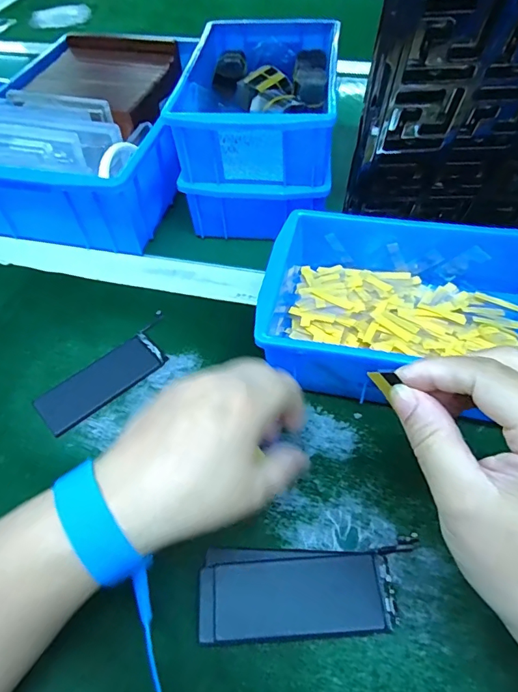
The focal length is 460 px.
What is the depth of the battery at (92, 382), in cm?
34.8
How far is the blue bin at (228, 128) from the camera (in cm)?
42.8
